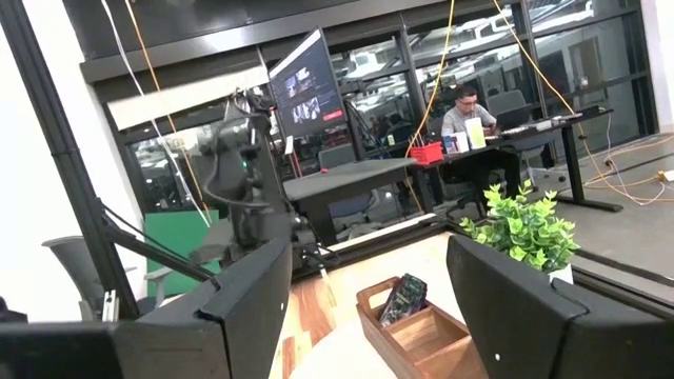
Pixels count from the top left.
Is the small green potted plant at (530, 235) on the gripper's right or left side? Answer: right
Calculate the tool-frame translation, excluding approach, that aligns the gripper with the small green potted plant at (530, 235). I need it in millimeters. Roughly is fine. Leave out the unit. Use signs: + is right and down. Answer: 184, 116
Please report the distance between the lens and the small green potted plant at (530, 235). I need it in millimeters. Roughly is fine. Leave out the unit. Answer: 361
